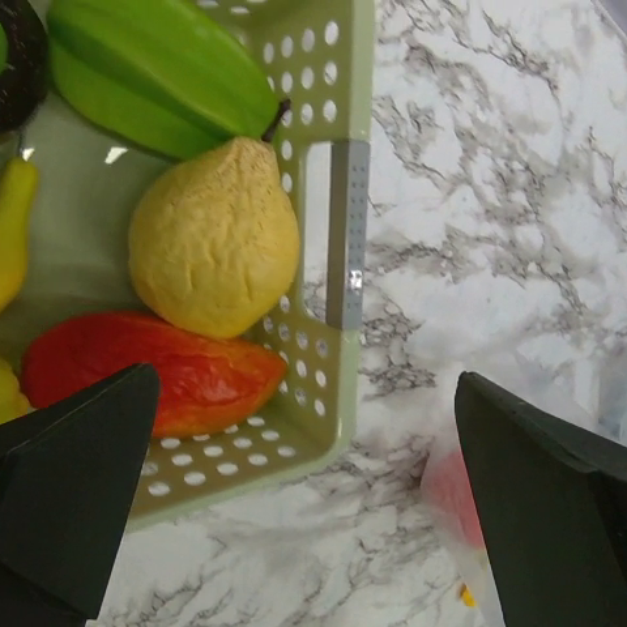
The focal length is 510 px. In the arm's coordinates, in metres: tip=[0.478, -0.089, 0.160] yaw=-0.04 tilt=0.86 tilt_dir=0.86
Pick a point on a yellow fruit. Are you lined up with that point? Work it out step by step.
Yellow fruit: pixel (216, 235)
Going straight down, the gripper lands at: (191, 326)
Error right in the image ≈ 0.005 m
Error up in the image ≈ 0.039 m
Image right, in the arm's axes = (cos(yaw), sin(yaw)) = (cos(-0.04), sin(-0.04)) = (0.999, -0.040)
Image up, in the arm's axes = (-sin(yaw), cos(yaw)) = (0.040, 0.999)
Move = error right × image right + error up × image up = 0.005 × (0.999, -0.040) + 0.039 × (0.040, 0.999) = (0.007, 0.039) m
Target = tip + move = (0.478, -0.089) + (0.007, 0.039) = (0.485, -0.050) m
Distance to move = √(0.007² + 0.039²) = 0.040 m
Lined up (within 0.02 m)? 0.040 ≥ 0.02, so no
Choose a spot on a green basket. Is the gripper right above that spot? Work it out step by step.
Green basket: pixel (346, 196)
Going straight down, the gripper lands at: (191, 326)
Error right in the image ≈ 0.057 m
Error up in the image ≈ 0.053 m
Image right, in the arm's axes = (cos(yaw), sin(yaw)) = (cos(-0.04), sin(-0.04)) = (0.999, -0.040)
Image up, in the arm's axes = (-sin(yaw), cos(yaw)) = (0.040, 0.999)
Move = error right × image right + error up × image up = 0.057 × (0.999, -0.040) + 0.053 × (0.040, 0.999) = (0.059, 0.051) m
Target = tip + move = (0.478, -0.089) + (0.059, 0.051) = (0.537, -0.038) m
Distance to move = √(0.059² + 0.051²) = 0.078 m
Lined up (within 0.02 m)? 0.078 ≥ 0.02, so no
